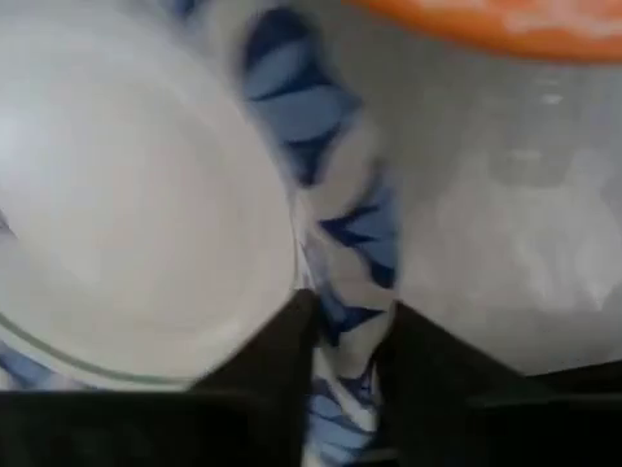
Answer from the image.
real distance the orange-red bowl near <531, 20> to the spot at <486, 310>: 120 millimeters
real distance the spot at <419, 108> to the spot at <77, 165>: 110 millimeters
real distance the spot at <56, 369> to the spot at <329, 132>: 148 millimeters
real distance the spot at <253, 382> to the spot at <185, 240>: 94 millimeters
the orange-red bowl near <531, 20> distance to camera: 64 millimeters
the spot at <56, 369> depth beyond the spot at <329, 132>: 71 millimeters
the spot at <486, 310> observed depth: 161 millimeters
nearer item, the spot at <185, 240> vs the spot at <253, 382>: the spot at <253, 382>
